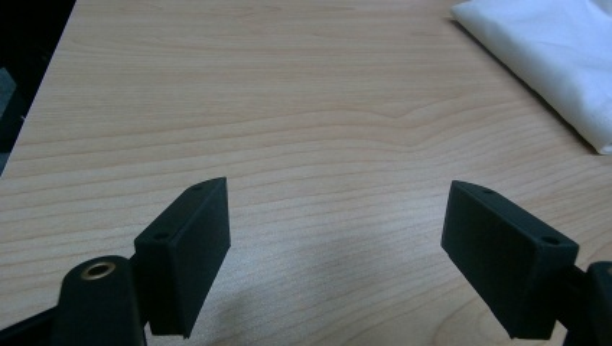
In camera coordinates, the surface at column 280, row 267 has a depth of 122 millimetres.
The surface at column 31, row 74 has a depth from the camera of 1015 millimetres.
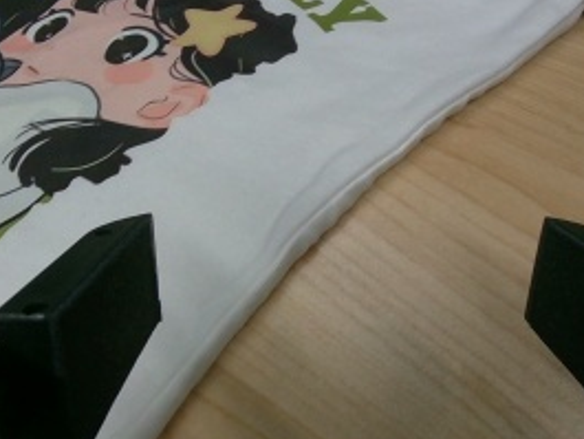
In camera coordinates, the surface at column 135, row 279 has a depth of 86 millimetres.
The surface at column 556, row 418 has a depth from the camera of 110 millimetres.
